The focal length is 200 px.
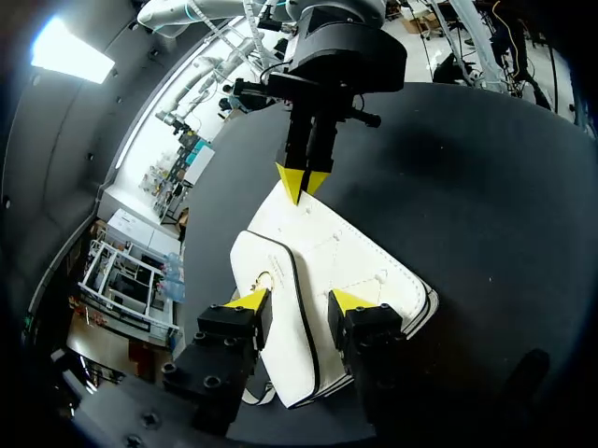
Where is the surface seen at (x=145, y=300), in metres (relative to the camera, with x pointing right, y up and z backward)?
(-2.663, -1.355, -2.459)

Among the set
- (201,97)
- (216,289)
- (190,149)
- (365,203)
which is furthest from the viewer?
(190,149)

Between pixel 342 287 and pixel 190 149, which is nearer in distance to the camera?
pixel 342 287

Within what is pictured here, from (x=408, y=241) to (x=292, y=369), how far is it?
13.7cm

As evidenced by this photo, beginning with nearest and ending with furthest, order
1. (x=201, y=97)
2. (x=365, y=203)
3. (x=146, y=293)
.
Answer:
(x=365, y=203) → (x=201, y=97) → (x=146, y=293)

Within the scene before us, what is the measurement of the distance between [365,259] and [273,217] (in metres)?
0.120

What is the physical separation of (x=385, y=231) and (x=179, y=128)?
5.830 ft

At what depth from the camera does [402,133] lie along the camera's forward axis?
20.3 centimetres

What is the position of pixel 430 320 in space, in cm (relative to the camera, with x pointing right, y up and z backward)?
(9.5, -7.2, -10.7)

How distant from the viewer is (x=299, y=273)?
0.501 ft

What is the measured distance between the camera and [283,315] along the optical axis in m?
0.139

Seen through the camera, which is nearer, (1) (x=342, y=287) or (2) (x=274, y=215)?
(1) (x=342, y=287)

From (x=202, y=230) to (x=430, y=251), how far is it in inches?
24.89

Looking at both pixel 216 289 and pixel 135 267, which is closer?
pixel 216 289

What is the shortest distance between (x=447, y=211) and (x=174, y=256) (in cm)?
411.8

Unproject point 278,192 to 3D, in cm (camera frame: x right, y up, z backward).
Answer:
(-2.2, 3.3, -22.0)

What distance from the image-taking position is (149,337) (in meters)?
2.107

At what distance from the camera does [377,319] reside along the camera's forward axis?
70mm

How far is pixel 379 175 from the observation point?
0.666 ft

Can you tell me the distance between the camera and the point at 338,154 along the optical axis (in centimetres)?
27.2

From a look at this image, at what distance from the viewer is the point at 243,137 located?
32.68 inches

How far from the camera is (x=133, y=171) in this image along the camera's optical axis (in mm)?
4190

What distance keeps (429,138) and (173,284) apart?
3494mm
